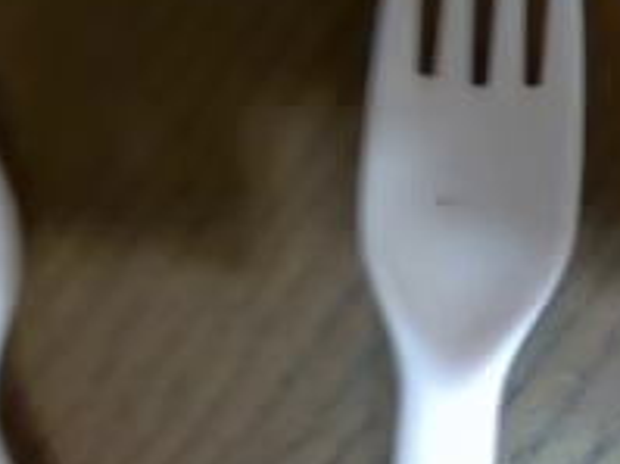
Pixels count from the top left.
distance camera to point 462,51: 11.9 centimeters
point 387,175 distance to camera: 12.4 centimeters
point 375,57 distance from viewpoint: 12.1 centimeters
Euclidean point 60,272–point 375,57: 4.9 centimeters
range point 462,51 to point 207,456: 6.3 centimeters
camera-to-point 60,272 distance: 13.7 centimeters
